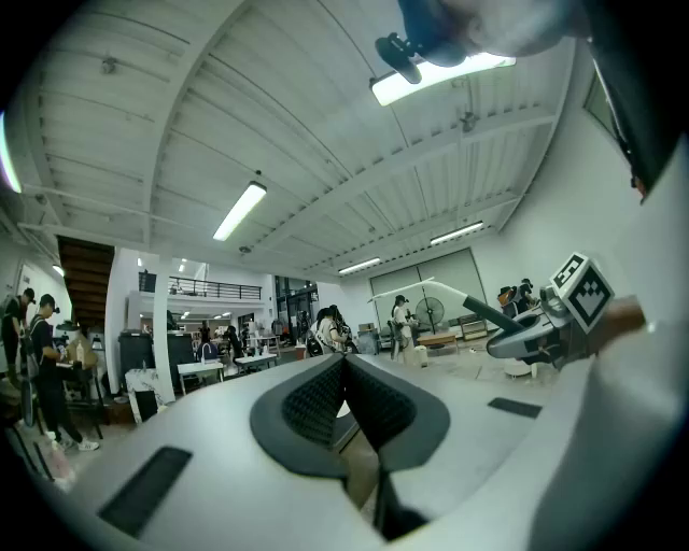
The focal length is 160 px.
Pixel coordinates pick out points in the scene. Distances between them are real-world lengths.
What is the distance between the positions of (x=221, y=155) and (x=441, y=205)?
3411 millimetres

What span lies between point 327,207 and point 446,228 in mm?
3216

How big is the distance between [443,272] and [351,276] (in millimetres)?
3071

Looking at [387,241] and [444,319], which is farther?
[444,319]

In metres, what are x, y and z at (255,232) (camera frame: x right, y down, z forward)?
(-1.538, -0.737, 2.600)

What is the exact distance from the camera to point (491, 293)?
3783 mm

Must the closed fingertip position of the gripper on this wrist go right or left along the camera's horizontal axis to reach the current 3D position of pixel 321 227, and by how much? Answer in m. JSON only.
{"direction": "left", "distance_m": 0.412}

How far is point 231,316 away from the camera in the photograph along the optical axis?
6469 millimetres

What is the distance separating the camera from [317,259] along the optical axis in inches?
170.11

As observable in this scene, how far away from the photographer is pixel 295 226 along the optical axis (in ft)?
7.71

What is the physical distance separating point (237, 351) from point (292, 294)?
3.25m

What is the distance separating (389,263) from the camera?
17.563 feet

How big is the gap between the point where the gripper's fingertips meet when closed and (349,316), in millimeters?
5722

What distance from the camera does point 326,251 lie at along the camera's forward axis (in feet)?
12.87

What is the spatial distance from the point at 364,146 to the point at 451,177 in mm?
1484

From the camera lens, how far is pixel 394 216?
2.88 m

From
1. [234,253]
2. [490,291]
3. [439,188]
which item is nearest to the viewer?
[439,188]

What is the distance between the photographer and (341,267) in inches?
187.88

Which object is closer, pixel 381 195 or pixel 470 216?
pixel 381 195

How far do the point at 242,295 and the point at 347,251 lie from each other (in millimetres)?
5032

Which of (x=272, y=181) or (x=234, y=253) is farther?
(x=234, y=253)

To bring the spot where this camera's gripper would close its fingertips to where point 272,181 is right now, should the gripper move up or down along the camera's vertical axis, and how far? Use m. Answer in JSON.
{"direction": "up", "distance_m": 1.157}

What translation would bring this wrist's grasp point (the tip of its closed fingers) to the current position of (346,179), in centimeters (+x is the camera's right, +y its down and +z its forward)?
(2.3, -125.7, 175.6)

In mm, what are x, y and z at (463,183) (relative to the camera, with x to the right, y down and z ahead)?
(1941, -1488, 2081)

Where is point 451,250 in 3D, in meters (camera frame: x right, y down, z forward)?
(3.386, -0.781, 4.537)

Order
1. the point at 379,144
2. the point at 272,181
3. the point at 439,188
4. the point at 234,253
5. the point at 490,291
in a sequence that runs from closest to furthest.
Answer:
the point at 379,144 < the point at 272,181 < the point at 439,188 < the point at 234,253 < the point at 490,291

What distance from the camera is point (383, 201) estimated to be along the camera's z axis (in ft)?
7.91
